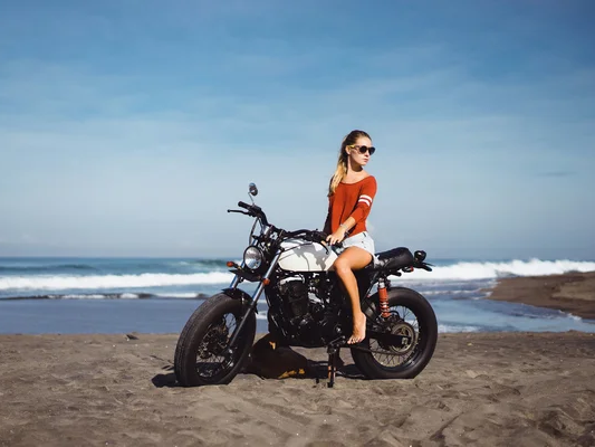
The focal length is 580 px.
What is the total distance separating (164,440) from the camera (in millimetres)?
3679

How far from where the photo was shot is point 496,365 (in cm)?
655

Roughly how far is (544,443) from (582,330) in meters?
7.94

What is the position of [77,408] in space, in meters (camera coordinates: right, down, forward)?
(-1.66, 1.40, 4.40)

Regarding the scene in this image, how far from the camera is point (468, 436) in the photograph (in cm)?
391

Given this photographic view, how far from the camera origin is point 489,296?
19412 millimetres

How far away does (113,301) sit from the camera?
18.5 m

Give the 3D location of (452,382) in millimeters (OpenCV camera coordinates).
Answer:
(1488, 1526, 5576)

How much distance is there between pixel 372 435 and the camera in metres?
3.88

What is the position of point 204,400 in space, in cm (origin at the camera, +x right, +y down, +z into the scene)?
(-72, 137, 451)

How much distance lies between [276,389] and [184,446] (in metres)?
1.60

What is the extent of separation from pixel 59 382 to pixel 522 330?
27.7ft

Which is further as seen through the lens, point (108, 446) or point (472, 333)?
point (472, 333)

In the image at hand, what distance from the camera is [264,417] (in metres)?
4.21

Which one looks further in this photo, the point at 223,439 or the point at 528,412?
the point at 528,412

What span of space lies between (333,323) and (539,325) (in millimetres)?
7912

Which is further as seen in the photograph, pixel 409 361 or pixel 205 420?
pixel 409 361

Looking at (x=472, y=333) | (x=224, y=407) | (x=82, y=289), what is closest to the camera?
(x=224, y=407)

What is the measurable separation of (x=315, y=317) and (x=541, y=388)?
2166mm

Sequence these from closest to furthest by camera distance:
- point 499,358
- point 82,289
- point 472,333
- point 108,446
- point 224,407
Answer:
point 108,446
point 224,407
point 499,358
point 472,333
point 82,289

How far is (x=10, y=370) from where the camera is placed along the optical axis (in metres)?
5.95

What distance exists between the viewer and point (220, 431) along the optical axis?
3.85 meters

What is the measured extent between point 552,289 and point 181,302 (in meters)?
12.5
